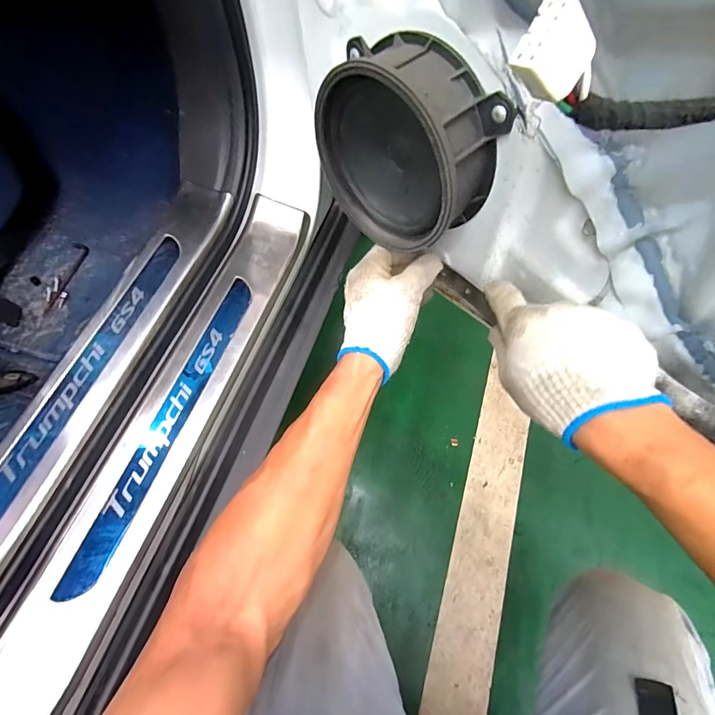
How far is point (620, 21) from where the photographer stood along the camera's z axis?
221 millimetres

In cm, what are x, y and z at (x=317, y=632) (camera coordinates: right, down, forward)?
(-4.1, 28.1, 42.4)

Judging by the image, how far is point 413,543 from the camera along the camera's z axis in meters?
0.76

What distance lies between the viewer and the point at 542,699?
0.44 metres

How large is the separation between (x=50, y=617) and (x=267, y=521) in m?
0.25

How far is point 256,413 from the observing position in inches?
21.86

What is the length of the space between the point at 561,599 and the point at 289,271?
53.4 cm

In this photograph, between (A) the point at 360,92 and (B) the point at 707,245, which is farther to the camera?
(A) the point at 360,92

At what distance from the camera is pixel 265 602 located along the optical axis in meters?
0.29

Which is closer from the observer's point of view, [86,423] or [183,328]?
[86,423]

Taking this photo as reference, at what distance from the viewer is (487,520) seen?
78.7 centimetres

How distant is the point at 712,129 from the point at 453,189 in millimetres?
146

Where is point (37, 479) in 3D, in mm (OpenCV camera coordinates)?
(-292, 111, 377)

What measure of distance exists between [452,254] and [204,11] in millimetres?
370

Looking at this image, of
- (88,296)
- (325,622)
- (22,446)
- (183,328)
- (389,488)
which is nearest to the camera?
(22,446)

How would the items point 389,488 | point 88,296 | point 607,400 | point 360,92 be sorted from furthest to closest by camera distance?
1. point 389,488
2. point 88,296
3. point 360,92
4. point 607,400

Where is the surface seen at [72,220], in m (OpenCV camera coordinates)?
(-0.454, -0.217, 0.665)

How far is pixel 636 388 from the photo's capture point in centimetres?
27.2

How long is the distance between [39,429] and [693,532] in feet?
1.69

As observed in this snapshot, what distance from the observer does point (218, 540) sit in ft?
0.97

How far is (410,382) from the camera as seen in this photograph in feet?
2.96

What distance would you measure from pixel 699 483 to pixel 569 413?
73 mm

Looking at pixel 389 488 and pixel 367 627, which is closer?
pixel 367 627
